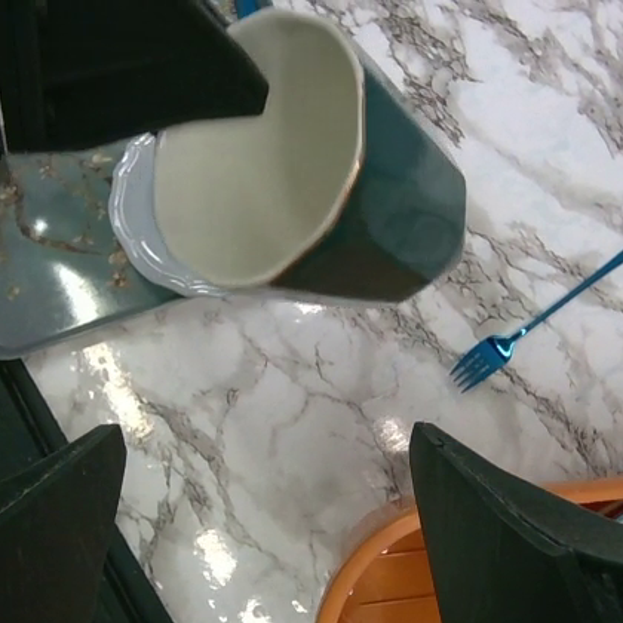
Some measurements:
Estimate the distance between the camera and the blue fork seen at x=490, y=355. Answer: 43 centimeters
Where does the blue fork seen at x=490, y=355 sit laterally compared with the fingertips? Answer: Right by 16 centimeters
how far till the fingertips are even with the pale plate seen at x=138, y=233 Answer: 27 centimeters
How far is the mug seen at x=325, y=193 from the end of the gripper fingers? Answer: 7 centimeters
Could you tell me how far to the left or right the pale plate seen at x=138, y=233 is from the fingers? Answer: Left by 10 centimeters
